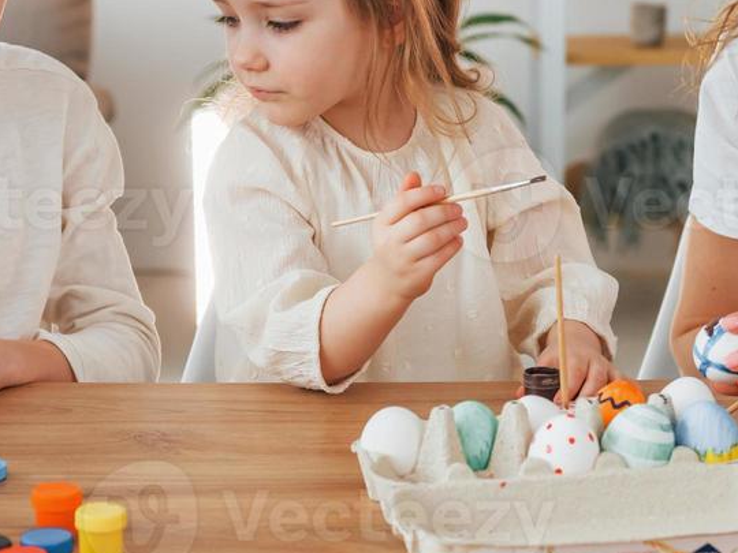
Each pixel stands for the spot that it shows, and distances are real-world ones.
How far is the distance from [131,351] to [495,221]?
40 centimetres

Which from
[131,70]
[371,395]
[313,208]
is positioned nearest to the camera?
[371,395]

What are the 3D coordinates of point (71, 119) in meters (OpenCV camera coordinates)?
(-0.33, -0.17, 1.86)

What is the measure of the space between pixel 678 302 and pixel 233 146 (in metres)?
0.50

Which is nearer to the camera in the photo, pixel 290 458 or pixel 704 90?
pixel 290 458

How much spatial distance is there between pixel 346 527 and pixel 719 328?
1.28 ft

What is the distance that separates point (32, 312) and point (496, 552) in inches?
35.9

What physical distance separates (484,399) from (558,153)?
10.1ft

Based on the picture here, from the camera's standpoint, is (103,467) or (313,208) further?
(313,208)

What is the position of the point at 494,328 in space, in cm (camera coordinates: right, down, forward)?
(13, 5, 177)

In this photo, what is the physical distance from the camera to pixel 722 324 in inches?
54.0

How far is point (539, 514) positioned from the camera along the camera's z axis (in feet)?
3.55

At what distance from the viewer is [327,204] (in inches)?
69.0

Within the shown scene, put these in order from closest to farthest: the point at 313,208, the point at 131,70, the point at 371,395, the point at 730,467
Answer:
1. the point at 730,467
2. the point at 371,395
3. the point at 313,208
4. the point at 131,70

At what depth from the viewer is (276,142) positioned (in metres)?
1.75

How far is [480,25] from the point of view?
4.73 metres

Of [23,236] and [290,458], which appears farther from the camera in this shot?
[23,236]

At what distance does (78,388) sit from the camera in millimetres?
1474

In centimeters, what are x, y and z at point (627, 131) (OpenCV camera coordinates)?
(71, -40, 473)

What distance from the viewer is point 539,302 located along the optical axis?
175cm

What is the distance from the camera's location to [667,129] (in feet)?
15.3

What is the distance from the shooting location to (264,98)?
1.72m

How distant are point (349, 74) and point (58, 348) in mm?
407
